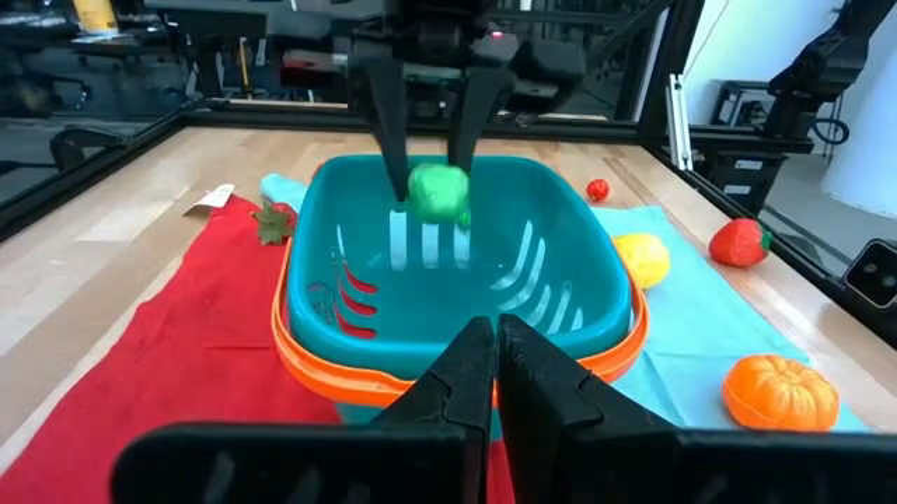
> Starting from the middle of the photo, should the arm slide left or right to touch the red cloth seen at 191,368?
Left.
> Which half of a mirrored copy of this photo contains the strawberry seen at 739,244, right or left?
Left.
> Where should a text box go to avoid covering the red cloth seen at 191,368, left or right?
Right.
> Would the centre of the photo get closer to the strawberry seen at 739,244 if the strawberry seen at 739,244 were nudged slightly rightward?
No.
